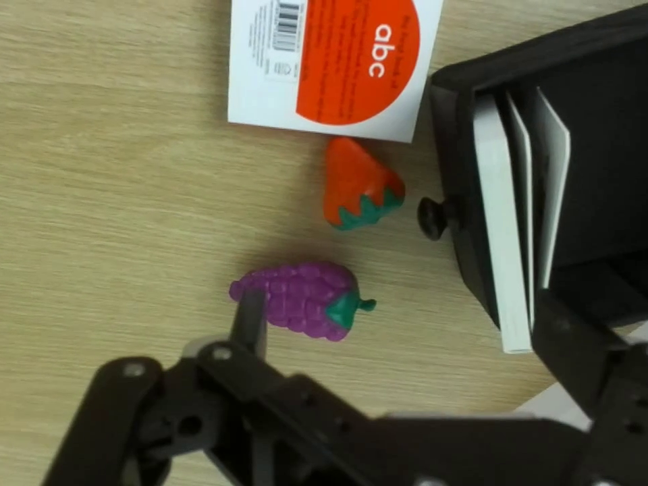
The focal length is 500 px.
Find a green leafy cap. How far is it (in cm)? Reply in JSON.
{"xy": [371, 212], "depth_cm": 25.3}
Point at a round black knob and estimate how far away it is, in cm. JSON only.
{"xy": [433, 218], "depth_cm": 25.4}
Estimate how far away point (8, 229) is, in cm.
30.5
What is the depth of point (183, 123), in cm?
27.8
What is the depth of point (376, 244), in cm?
30.7
